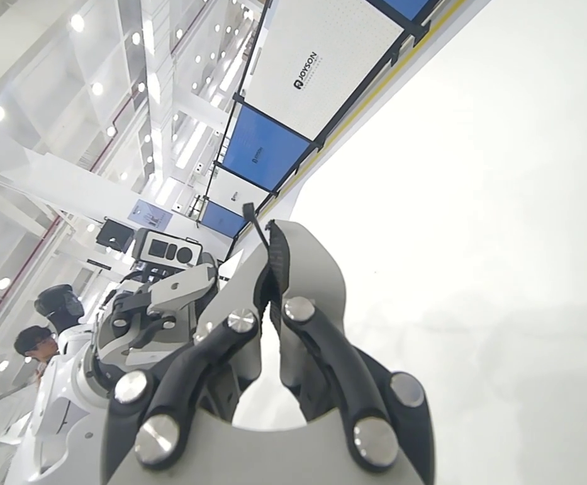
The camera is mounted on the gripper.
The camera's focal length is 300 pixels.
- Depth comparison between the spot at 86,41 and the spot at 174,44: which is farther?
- The spot at 174,44
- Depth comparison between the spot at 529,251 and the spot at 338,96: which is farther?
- The spot at 338,96
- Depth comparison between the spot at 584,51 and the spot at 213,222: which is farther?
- The spot at 213,222
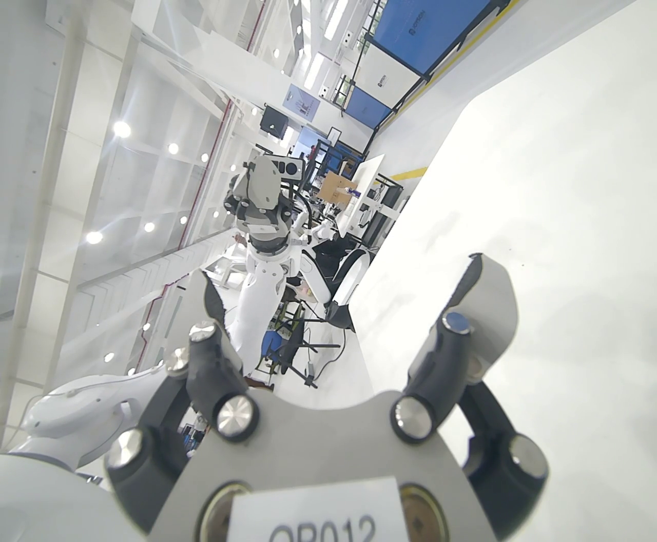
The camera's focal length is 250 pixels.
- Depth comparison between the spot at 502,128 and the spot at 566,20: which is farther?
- The spot at 566,20
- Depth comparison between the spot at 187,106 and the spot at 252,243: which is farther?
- The spot at 187,106
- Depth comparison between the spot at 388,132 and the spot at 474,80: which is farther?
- The spot at 388,132
